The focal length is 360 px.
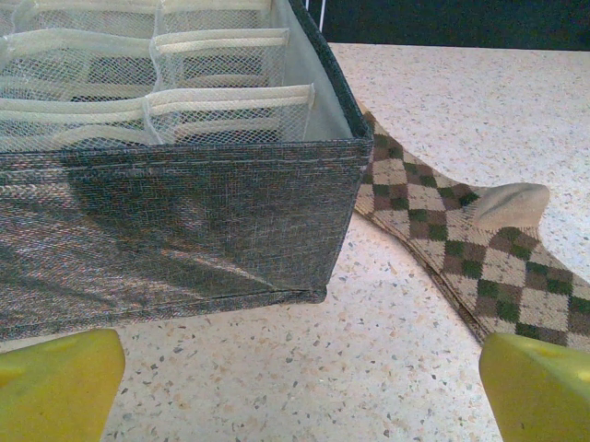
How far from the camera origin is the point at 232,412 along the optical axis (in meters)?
0.154

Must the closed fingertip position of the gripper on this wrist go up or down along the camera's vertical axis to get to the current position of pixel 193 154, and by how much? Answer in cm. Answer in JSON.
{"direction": "up", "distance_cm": 5.4}

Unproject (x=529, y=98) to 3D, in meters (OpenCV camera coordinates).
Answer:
(0.244, -0.127, 0.369)

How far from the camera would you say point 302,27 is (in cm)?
19.0

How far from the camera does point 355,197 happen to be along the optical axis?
5.39 inches

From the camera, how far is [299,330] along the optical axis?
0.600ft

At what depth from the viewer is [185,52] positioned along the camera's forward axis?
20.8 cm

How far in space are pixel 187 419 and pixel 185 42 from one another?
19.5 centimetres

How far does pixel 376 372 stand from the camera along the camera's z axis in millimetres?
171

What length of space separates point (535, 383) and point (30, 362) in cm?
10.3

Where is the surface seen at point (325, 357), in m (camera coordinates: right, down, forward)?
(0.015, 0.067, 0.174)

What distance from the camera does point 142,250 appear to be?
0.137 m

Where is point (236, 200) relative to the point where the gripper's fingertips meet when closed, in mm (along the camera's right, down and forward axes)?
(-22, -41, 33)

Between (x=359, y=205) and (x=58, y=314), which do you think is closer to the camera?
(x=58, y=314)

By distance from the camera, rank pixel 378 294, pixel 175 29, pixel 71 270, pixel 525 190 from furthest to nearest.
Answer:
pixel 175 29 → pixel 525 190 → pixel 378 294 → pixel 71 270

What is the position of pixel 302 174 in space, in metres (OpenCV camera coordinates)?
(0.003, -0.016, 0.123)

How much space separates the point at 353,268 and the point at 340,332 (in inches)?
1.64

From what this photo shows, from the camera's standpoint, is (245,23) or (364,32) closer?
(245,23)

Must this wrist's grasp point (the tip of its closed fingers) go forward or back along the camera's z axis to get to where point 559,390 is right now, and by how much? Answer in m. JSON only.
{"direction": "back", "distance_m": 0.027}

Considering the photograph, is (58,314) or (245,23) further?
(245,23)

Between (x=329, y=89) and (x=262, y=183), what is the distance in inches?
2.29

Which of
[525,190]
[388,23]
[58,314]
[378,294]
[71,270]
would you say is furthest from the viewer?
[388,23]

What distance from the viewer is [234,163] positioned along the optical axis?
4.48 inches

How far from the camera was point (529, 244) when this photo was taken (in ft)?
0.729

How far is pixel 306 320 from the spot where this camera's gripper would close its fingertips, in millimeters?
95

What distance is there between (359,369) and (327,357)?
0.016 meters

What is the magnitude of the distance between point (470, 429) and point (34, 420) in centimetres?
16.6
